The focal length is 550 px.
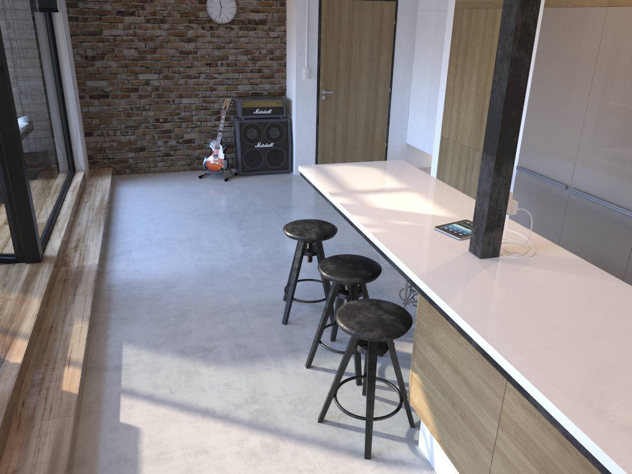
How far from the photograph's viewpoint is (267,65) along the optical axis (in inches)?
273

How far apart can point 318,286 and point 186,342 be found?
116 cm

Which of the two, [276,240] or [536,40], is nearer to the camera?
[536,40]

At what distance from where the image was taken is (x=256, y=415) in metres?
2.81

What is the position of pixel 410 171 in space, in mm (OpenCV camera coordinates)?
(664, -515, 3833)

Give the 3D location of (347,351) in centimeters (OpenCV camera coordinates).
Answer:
(15, 50, 259)

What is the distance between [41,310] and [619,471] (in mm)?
3220

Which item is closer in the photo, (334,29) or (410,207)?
(410,207)

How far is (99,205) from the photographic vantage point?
18.0 feet

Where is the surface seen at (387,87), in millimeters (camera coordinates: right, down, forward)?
(920, -2022, 7000)

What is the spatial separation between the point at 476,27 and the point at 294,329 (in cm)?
306

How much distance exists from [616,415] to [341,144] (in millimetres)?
5910

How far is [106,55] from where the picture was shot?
6362mm

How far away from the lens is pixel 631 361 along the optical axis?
68.3 inches

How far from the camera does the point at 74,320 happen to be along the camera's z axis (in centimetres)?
344

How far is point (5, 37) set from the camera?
3.75m

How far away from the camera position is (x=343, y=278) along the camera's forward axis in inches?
114

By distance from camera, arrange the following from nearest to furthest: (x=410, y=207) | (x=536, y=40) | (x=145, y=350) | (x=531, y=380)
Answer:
(x=531, y=380)
(x=410, y=207)
(x=145, y=350)
(x=536, y=40)

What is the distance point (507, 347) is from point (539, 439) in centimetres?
30

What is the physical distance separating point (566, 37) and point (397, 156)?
3.76 metres

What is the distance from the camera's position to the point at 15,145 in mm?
3649

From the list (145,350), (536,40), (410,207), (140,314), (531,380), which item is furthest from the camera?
(536,40)

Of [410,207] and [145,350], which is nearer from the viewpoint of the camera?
[410,207]
